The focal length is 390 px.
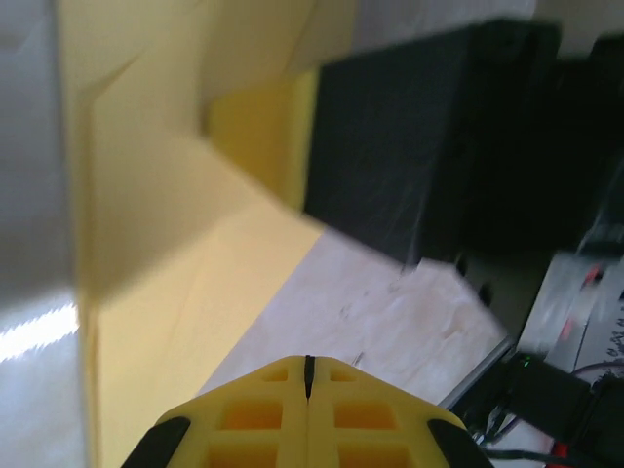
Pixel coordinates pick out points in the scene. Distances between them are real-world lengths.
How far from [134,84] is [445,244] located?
0.09 m

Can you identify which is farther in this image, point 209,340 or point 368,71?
point 209,340

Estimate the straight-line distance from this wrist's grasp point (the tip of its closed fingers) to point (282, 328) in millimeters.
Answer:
71

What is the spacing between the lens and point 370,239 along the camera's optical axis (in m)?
0.10

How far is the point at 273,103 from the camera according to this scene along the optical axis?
91 millimetres

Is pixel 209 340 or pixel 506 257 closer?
pixel 506 257

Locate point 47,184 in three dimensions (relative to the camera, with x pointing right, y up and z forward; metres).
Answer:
(-0.064, 0.013, 0.094)

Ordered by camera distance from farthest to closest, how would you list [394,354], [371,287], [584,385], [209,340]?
[584,385] → [394,354] → [371,287] → [209,340]

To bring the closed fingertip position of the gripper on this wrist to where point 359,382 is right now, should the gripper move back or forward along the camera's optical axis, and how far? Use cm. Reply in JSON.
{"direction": "back", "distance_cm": 1.7}

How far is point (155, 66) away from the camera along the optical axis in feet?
0.34

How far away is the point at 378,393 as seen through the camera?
0.236ft

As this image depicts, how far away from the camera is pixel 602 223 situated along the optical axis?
7.1 cm

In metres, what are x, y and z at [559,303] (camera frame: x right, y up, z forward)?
(0.054, -0.014, 0.080)

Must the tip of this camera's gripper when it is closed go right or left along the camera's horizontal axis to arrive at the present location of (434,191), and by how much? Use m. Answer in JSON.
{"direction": "right", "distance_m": 0.030}

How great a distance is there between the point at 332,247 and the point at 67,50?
4.56 inches

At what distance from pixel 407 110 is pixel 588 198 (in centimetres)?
3.9

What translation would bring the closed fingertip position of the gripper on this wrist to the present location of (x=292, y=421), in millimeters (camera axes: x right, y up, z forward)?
(-3, 4, -31)

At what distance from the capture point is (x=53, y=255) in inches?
3.93

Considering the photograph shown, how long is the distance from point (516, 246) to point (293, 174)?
0.177ft

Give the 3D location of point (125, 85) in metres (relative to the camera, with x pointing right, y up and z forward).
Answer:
(-0.047, 0.040, 0.099)

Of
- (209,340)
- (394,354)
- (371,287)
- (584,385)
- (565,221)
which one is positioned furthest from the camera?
(584,385)

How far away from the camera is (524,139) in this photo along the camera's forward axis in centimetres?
8.8

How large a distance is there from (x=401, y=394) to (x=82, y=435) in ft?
0.35

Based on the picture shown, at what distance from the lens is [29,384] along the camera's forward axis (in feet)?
0.35

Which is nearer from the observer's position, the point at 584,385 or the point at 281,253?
the point at 281,253

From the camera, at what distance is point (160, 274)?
0.397 ft

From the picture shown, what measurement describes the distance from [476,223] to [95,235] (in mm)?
103
